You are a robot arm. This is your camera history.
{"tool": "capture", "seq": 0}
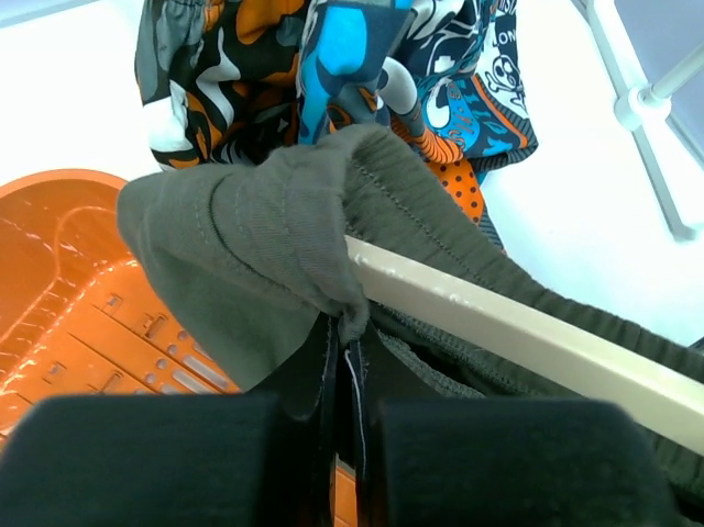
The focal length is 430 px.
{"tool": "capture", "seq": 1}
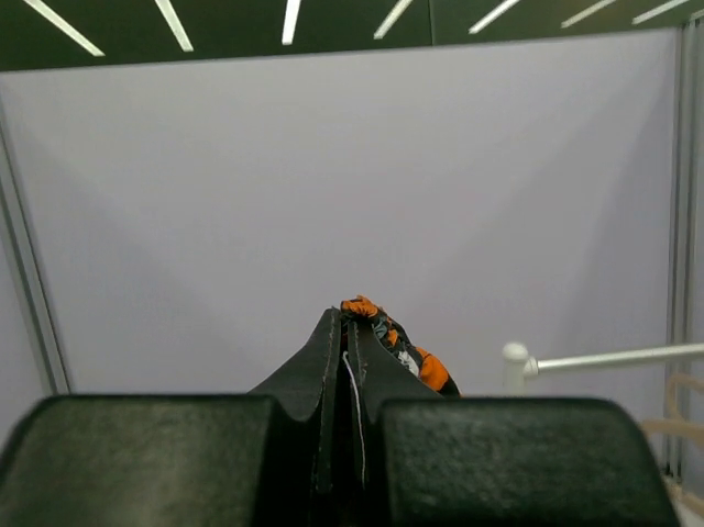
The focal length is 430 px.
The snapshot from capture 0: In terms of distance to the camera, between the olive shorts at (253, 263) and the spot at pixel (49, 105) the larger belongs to the spot at pixel (49, 105).
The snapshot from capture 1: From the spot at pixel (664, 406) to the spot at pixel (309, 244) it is 34.5 inches.
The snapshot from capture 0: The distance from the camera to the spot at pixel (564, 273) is 19.2 inches.
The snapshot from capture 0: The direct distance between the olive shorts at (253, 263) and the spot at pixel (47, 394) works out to 14.8 inches.
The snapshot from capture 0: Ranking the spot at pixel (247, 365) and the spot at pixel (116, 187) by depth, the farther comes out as the spot at pixel (116, 187).
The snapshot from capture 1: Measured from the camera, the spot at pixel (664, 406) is 37.4 inches away.
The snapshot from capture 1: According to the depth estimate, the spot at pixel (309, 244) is 28.9 inches from the camera.
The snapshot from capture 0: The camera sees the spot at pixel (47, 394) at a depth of 15.1 inches.
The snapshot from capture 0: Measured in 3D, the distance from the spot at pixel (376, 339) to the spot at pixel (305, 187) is 1.8 inches.
